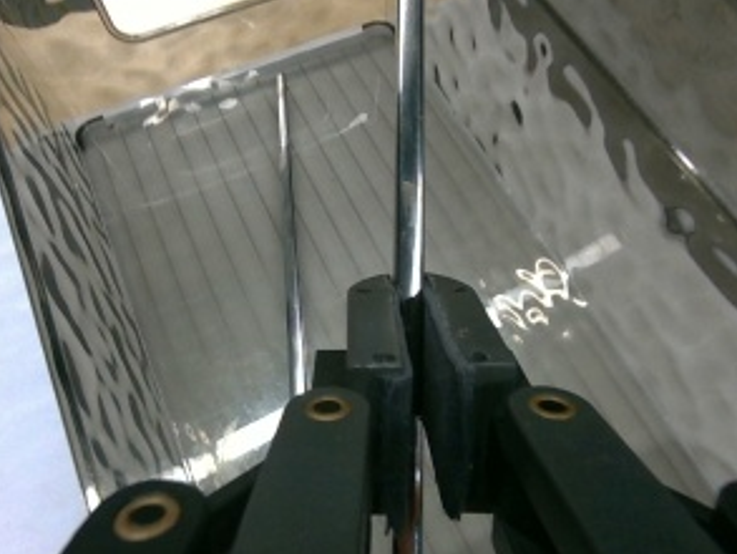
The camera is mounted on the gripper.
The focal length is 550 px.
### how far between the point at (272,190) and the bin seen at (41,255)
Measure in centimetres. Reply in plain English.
The vector from the point at (272,190) to the bin seen at (41,255) has a length of 10.2cm.

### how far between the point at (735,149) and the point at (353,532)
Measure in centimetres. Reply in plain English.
The vector from the point at (735,149) to the point at (353,532) has a length of 18.8cm.

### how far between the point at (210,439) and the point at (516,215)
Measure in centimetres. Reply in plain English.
The vector from the point at (210,439) to the point at (516,215) has a length of 13.8cm.

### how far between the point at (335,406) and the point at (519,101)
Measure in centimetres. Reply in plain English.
The vector from the point at (335,406) to the point at (519,101) has a length of 15.0cm.

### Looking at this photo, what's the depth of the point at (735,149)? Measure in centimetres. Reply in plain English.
The range from the camera to the point at (735,149) is 17.9cm.

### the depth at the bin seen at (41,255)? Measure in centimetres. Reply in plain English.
Seen from the camera, the bin seen at (41,255) lies at a depth of 12.5cm.

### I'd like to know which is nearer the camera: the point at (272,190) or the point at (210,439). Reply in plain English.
The nearer to the camera, of the point at (272,190) and the point at (210,439), is the point at (210,439).

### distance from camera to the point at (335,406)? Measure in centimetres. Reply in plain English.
The point at (335,406) sits 7.2cm from the camera.

